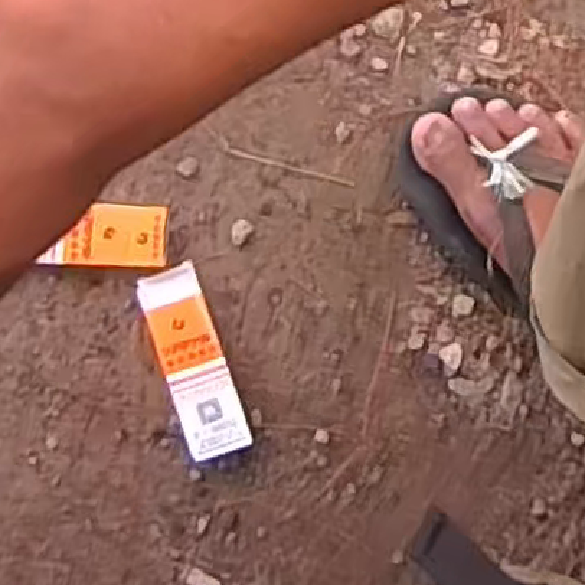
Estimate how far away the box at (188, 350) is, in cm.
65.2
